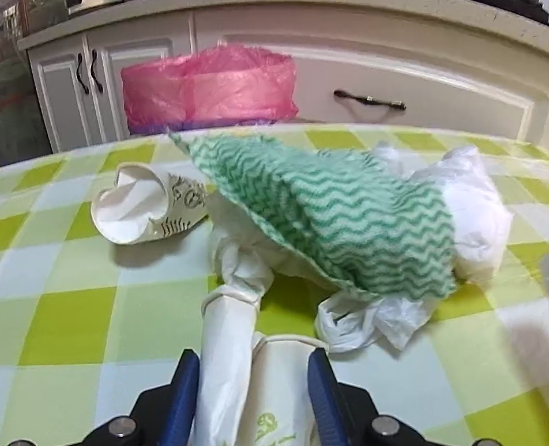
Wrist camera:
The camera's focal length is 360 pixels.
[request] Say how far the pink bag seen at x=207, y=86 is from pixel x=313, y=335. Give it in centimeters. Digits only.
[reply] 31.8
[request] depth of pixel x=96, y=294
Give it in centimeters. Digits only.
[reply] 19.2
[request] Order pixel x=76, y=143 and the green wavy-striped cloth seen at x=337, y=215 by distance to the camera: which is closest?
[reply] green wavy-striped cloth seen at x=337, y=215
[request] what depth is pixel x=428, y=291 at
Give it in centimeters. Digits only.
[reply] 15.0
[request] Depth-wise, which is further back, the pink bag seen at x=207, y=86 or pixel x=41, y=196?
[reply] pink bag seen at x=207, y=86
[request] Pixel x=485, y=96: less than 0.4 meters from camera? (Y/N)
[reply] N
